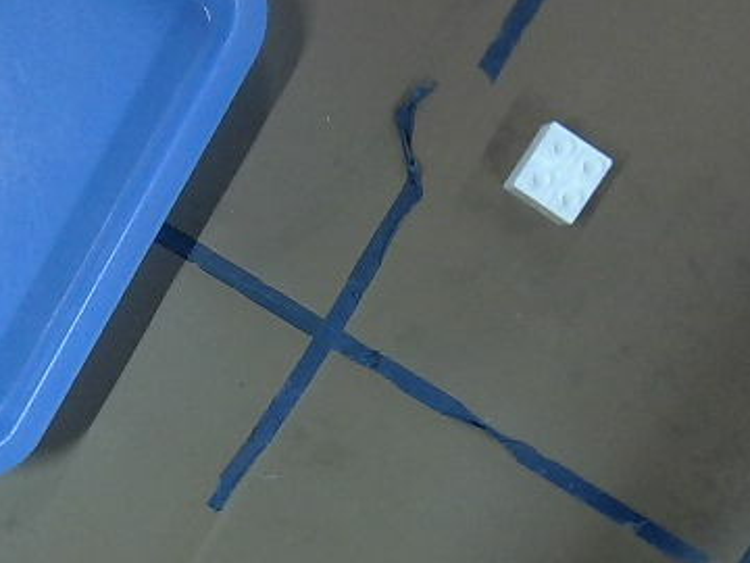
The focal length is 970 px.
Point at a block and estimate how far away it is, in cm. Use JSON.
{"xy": [563, 169], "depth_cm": 42.2}
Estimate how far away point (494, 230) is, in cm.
44.6
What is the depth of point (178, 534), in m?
0.477
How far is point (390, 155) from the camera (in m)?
0.439
